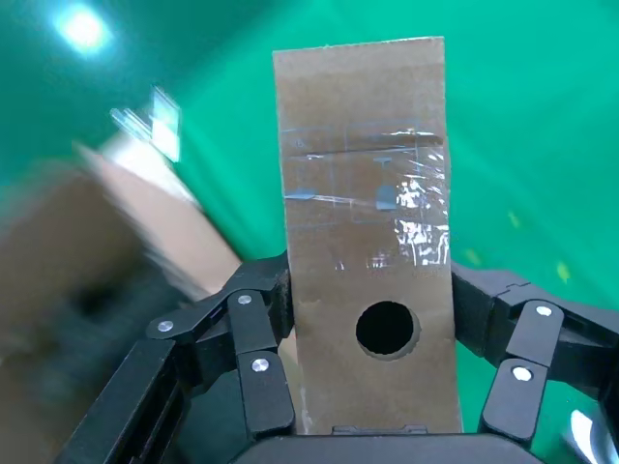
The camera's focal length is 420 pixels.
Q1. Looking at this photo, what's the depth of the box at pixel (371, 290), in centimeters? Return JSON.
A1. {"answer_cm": 13.6}

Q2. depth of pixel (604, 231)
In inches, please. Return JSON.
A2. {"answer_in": 17.5}

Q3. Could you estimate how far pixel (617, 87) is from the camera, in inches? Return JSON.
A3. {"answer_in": 17.3}

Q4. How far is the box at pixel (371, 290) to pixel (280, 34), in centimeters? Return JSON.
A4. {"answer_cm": 39.9}

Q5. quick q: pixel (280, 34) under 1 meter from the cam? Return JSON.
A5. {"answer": true}

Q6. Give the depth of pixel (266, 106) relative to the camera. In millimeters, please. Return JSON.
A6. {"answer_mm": 459}

